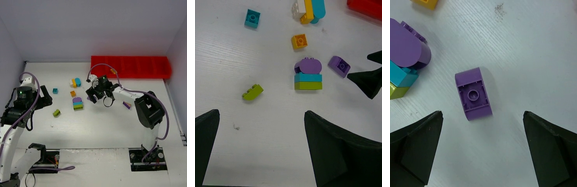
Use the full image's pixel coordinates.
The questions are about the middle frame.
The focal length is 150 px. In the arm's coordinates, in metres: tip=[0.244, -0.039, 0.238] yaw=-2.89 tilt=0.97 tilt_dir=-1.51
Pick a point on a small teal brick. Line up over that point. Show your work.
Small teal brick: at (252, 18)
Where the gripper would land: (239, 108)
Offset right in the image ≈ 0.027 m
Offset up in the image ≈ 0.217 m
Image right, in the arm's axes = (cos(yaw), sin(yaw)) = (cos(-2.89), sin(-2.89)) = (-0.969, -0.249)
Image up, in the arm's axes = (-sin(yaw), cos(yaw)) = (0.249, -0.969)
Move = offset right · image right + offset up · image up = 0.027 · (-0.969, -0.249) + 0.217 · (0.249, -0.969) = (0.028, -0.217) m
New position = tip + move = (0.244, -0.039) + (0.028, -0.217) = (0.272, -0.256) m
Length of the move = √(0.028² + (-0.217)²) = 0.219 m
Lined up before the move (within 0.02 m)? 0.219 ≥ 0.02, so no
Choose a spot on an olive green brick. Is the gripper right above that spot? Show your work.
Olive green brick: at (252, 92)
Where the gripper would land: (239, 108)
Offset right in the image ≈ 0.027 m
Offset up in the image ≈ 0.035 m
Image right, in the arm's axes = (cos(yaw), sin(yaw)) = (cos(-2.89), sin(-2.89)) = (-0.969, -0.249)
Image up, in the arm's axes = (-sin(yaw), cos(yaw)) = (0.249, -0.969)
Move = offset right · image right + offset up · image up = 0.027 · (-0.969, -0.249) + 0.035 · (0.249, -0.969) = (-0.017, -0.041) m
New position = tip + move = (0.244, -0.039) + (-0.017, -0.041) = (0.227, -0.080) m
Length of the move = √((-0.017)² + (-0.041)²) = 0.044 m
Lined up (within 0.02 m)? 0.044 ≥ 0.02, so no
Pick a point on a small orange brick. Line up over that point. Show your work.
Small orange brick: at (299, 41)
Where the gripper would land: (239, 108)
Offset right in the image ≈ 0.151 m
Offset up in the image ≈ 0.174 m
Image right, in the arm's axes = (cos(yaw), sin(yaw)) = (cos(-2.89), sin(-2.89)) = (-0.969, -0.249)
Image up, in the arm's axes = (-sin(yaw), cos(yaw)) = (0.249, -0.969)
Move = offset right · image right + offset up · image up = 0.151 · (-0.969, -0.249) + 0.174 · (0.249, -0.969) = (-0.103, -0.206) m
New position = tip + move = (0.244, -0.039) + (-0.103, -0.206) = (0.141, -0.245) m
Length of the move = √((-0.103)² + (-0.206)²) = 0.230 m
Lined up before the move (within 0.02 m)? 0.230 ≥ 0.02, so no
